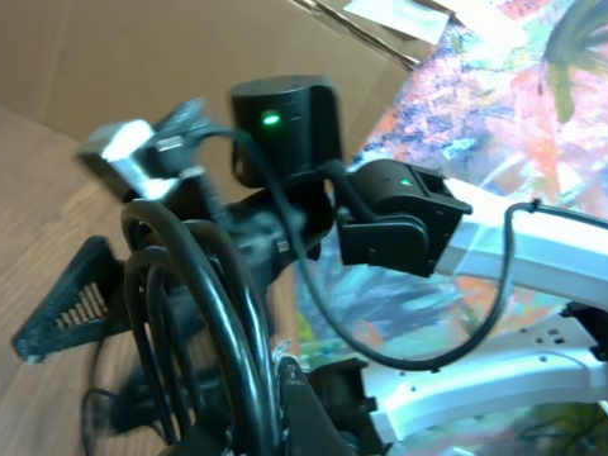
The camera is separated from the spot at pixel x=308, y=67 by 76.8 cm.
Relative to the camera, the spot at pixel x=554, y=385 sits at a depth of 36.2 cm.
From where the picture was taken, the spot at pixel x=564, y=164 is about 92.6 cm away.
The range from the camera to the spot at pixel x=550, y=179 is 94.5 cm.
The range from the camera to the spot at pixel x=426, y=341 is 116.2 cm.
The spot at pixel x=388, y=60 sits 77.0 cm from the camera.
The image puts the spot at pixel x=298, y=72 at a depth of 77.0 cm.
